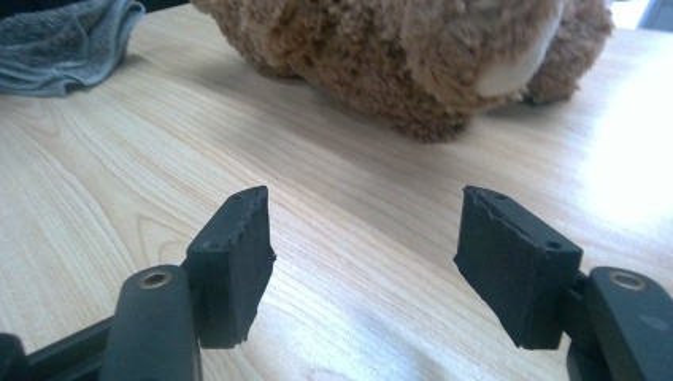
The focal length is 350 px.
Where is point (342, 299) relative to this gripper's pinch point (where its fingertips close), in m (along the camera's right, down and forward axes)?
(-0.006, 0.040, 0.034)

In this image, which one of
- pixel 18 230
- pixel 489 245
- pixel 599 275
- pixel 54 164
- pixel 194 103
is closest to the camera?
pixel 599 275

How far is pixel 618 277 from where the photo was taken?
0.064m

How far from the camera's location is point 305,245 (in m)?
0.170

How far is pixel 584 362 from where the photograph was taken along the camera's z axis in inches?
2.41

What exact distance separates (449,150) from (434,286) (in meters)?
0.106

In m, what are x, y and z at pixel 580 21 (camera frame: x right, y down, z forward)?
(0.153, -0.106, 0.214)

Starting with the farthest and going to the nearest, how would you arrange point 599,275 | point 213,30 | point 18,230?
point 213,30 → point 18,230 → point 599,275

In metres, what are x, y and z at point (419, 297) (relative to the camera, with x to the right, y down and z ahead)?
(0.035, 0.045, 0.145)

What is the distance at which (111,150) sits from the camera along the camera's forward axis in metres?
0.242

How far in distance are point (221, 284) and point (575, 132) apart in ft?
0.831

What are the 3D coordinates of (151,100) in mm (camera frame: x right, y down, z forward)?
(-161, -78, 299)

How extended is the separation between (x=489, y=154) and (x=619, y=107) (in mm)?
126

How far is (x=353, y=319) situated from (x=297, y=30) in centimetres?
16.9

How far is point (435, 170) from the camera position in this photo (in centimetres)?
20.8

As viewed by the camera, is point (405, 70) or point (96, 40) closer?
point (405, 70)

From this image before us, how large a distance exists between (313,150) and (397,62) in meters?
0.076

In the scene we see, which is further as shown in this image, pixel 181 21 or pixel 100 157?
pixel 181 21

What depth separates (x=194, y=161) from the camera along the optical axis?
228mm

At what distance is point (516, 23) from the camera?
12.9cm

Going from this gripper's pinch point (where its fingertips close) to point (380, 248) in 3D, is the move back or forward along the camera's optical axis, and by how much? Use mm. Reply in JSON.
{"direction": "forward", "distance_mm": 53}

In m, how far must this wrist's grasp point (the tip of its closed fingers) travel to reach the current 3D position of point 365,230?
0.064

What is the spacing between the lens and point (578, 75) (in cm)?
23.4

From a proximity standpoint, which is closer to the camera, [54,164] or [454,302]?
[454,302]

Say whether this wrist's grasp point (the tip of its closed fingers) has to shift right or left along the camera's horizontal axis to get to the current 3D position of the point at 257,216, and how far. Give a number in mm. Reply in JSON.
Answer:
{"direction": "left", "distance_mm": 29}

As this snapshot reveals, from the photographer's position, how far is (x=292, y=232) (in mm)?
176
